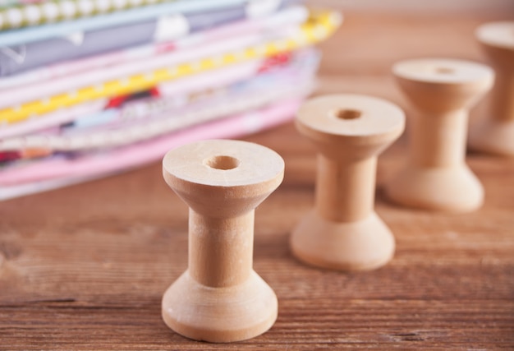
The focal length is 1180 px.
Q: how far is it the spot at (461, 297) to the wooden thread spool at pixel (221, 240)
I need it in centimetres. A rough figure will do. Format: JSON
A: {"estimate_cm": 7}
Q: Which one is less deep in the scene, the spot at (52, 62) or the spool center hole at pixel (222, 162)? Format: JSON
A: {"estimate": "spool center hole at pixel (222, 162)"}
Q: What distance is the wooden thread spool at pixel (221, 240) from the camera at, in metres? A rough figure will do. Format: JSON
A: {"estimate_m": 0.29}
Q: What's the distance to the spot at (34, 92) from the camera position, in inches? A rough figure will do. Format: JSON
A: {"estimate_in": 14}
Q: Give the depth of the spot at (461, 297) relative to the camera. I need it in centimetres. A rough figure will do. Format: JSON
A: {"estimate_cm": 31}
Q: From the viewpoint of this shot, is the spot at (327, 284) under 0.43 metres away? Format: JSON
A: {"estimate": true}
